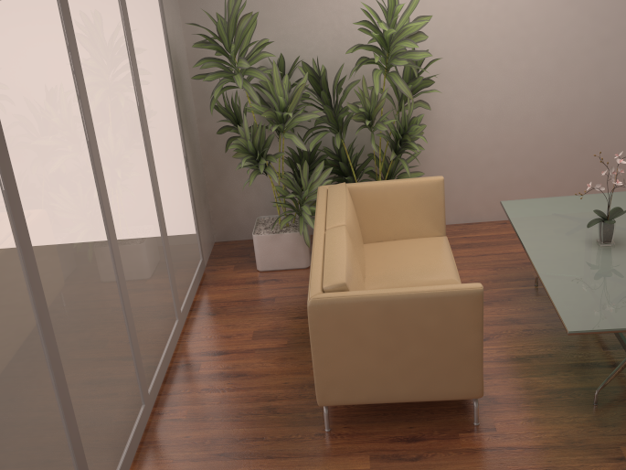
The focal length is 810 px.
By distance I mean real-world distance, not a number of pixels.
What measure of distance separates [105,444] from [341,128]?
124 inches

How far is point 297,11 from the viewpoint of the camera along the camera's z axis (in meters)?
6.27

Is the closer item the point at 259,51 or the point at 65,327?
the point at 65,327

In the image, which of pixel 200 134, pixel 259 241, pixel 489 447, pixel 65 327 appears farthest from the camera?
pixel 200 134

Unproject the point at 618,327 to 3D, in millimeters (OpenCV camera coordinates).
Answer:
(1460, 448, 3966)

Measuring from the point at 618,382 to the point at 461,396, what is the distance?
97 centimetres

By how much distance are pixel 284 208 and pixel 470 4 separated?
2.07m

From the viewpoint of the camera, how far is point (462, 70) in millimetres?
6403

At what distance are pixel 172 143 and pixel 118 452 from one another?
7.99ft

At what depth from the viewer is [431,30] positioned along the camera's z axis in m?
6.30

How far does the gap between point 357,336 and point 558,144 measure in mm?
3294

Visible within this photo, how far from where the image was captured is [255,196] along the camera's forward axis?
685 cm

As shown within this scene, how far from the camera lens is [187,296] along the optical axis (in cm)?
575

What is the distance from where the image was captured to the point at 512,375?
4672mm

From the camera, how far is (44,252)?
10.7 ft

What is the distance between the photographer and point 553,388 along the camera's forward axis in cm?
452

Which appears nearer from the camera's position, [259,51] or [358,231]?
[358,231]

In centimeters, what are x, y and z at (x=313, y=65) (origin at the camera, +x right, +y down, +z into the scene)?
(0, -126, 610)

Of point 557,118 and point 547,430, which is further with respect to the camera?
point 557,118

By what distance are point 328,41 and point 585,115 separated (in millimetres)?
2089

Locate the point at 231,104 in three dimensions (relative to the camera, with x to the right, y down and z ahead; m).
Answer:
(-0.61, -0.97, 6.03)

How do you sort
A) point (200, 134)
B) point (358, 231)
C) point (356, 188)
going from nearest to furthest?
point (358, 231)
point (356, 188)
point (200, 134)

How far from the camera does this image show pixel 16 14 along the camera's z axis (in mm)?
3175
